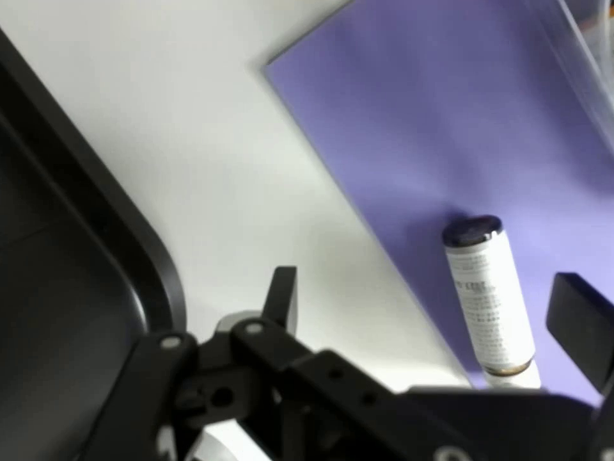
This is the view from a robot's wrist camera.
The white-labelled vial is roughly 2.3 cm across.
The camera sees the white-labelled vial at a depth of 18.0 cm.
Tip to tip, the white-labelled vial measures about 6.6 cm.
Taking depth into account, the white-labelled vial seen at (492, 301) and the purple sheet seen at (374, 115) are 8.5 cm apart.
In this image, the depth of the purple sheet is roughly 18.2 cm.
